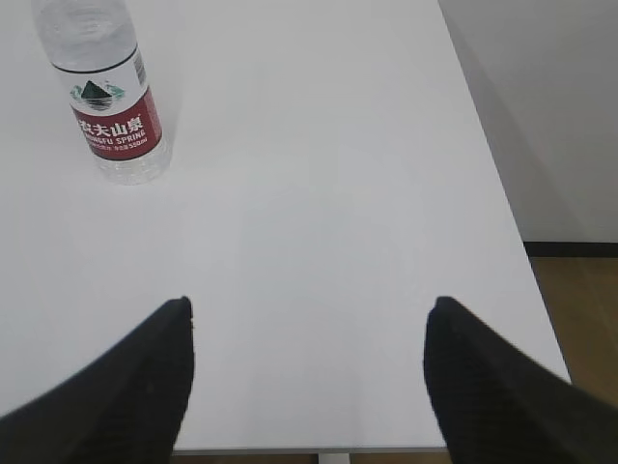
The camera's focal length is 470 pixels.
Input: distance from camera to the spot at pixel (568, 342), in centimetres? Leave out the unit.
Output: 116.9
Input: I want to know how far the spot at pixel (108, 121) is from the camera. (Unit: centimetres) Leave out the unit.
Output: 36.7
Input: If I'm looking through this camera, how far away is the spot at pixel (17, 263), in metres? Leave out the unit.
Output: 0.378
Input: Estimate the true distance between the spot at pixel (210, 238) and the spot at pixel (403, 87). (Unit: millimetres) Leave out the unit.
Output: 283
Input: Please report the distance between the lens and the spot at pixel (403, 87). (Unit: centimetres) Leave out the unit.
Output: 53.4
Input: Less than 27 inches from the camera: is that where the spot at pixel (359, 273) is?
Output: Yes
